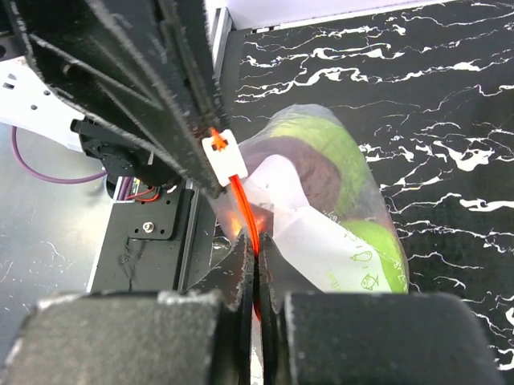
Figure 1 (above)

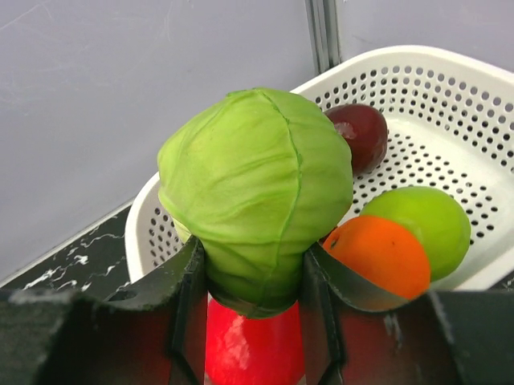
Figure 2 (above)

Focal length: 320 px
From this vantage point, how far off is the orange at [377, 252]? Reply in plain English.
Estimated at 181 millimetres.
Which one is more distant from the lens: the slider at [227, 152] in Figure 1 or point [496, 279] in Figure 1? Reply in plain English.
Probably point [496, 279] in Figure 1.
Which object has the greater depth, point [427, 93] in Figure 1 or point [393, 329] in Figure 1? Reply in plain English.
It's point [427, 93] in Figure 1.
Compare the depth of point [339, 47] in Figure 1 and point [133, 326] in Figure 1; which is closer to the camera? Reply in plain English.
point [133, 326] in Figure 1
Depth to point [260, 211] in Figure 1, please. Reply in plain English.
Roughly 163 millimetres.
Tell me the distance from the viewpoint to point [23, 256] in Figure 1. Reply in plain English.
It's 467 millimetres away.
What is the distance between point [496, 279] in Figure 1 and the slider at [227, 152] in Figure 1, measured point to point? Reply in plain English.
The distance is about 312 millimetres.
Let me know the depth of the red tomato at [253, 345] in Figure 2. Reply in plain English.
185 millimetres or so.
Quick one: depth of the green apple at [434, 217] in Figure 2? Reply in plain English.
Somewhere near 218 millimetres.
